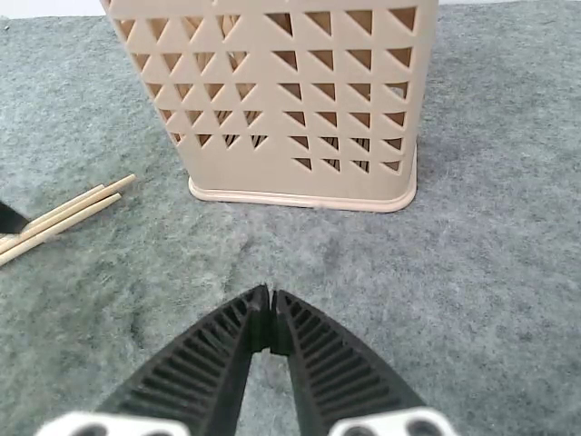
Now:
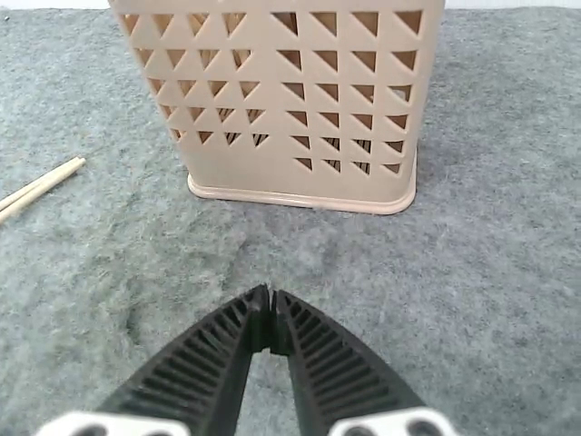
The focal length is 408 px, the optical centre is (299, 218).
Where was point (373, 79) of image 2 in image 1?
[369, 77]
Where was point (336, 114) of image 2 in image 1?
[333, 114]
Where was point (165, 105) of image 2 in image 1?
[164, 109]
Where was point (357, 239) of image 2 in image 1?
[358, 238]
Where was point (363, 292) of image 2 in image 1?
[366, 290]
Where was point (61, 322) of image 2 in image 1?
[66, 327]
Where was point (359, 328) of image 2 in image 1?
[363, 327]
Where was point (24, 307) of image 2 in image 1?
[30, 314]
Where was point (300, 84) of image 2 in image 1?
[297, 85]
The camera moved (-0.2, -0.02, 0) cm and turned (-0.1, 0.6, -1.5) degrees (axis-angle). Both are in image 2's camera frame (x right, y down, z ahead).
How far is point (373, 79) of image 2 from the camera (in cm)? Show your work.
Match in image 1: (369, 77)
Lens distortion: small
Without the rotation = (369, 77) rotated by (0.1, -0.6, 1.5) degrees = (368, 78)
Disparity in x = 368 − 373 = -5 px, too small to triangulate
Depth by eye ≈ 17.3 cm
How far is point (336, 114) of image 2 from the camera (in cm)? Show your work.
Match in image 1: (333, 114)
Lens distortion: small
Without the rotation = (333, 114) rotated by (0.1, -0.6, 1.5) degrees = (331, 114)
Disparity in x = 331 − 336 = -5 px, too small to triangulate
Depth by eye ≈ 19.1 cm
